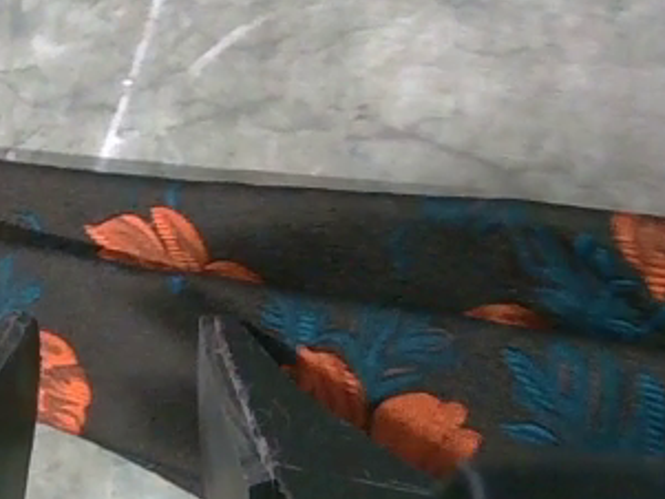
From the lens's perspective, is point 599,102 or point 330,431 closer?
point 330,431

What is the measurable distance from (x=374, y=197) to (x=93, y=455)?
81 millimetres

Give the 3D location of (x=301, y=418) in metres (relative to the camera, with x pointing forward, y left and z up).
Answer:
(0.099, 0.003, -0.017)

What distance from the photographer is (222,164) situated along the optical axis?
0.156 meters

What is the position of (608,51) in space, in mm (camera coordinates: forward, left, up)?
(122, -32, 24)

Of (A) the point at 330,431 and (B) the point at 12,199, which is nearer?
(A) the point at 330,431

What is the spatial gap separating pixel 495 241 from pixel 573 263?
1.0cm

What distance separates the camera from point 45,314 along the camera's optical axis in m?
0.171

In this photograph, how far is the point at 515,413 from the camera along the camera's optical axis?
0.403 feet

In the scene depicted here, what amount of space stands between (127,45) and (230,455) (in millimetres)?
96

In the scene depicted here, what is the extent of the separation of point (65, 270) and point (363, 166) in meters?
0.060

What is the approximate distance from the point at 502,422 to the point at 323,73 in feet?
0.183

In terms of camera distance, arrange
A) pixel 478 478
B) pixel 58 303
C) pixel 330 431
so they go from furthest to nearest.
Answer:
1. pixel 58 303
2. pixel 330 431
3. pixel 478 478

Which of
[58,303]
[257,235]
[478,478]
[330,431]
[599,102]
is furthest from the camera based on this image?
[58,303]

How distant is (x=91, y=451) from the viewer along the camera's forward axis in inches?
7.11

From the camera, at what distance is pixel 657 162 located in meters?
0.121

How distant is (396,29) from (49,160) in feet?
0.252

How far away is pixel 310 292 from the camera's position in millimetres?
143

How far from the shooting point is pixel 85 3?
0.170 metres

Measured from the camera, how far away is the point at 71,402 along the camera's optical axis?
169 millimetres

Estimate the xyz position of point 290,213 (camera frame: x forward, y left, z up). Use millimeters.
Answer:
(144, 7, 5)

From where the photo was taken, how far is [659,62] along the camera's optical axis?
120 millimetres

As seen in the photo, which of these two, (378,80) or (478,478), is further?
(378,80)
